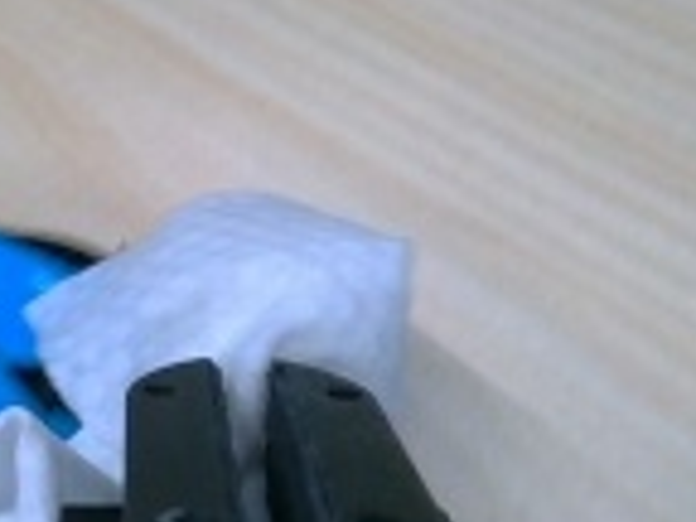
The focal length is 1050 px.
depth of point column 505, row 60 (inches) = 7.2
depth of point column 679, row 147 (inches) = 6.7
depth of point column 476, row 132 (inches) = 6.8
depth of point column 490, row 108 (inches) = 7.0
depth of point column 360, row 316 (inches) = 3.8
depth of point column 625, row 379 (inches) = 5.7
